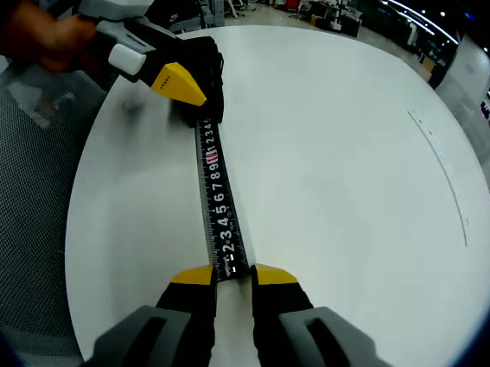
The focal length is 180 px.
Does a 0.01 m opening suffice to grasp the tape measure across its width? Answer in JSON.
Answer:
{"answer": false}
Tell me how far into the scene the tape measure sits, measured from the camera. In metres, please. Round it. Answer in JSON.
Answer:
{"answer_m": 0.12}
